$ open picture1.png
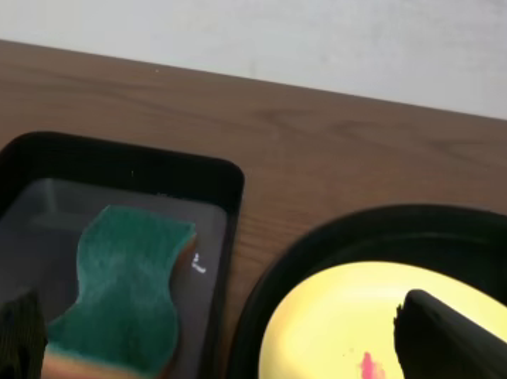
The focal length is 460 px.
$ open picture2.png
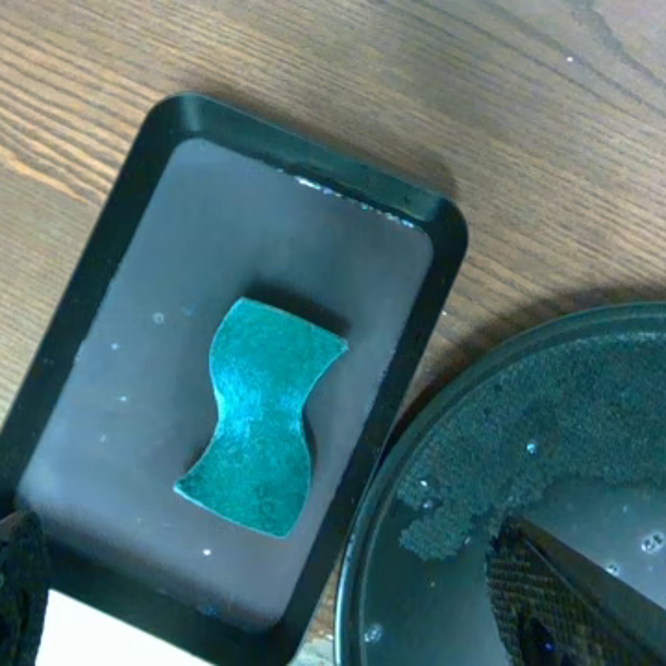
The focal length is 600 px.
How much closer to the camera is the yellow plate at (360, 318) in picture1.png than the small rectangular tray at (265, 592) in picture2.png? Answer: 5.3cm
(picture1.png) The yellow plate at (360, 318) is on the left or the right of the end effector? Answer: Right
